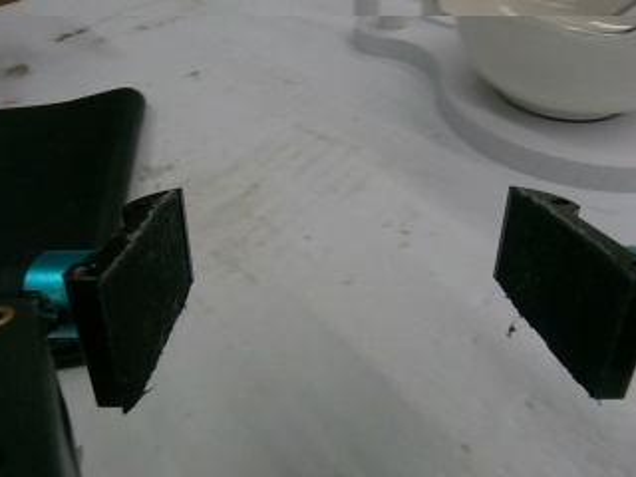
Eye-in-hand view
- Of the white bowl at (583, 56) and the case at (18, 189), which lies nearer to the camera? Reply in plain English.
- Of the white bowl at (583, 56) and the case at (18, 189), nearest the camera position is the white bowl.
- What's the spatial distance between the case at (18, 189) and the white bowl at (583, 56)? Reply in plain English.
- Measured point to point, the case at (18, 189) and the white bowl at (583, 56) are 27.5 centimetres apart.
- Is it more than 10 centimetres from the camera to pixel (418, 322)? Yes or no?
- yes
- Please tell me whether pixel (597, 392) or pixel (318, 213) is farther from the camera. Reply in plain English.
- Between pixel (597, 392) and pixel (318, 213), the more distant from the lens is pixel (318, 213).
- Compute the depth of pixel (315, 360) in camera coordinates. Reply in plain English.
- Relative to the camera, pixel (315, 360) sits at a depth of 16.2 centimetres.
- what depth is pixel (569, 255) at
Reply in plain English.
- The camera sees pixel (569, 255) at a depth of 8.6 centimetres.
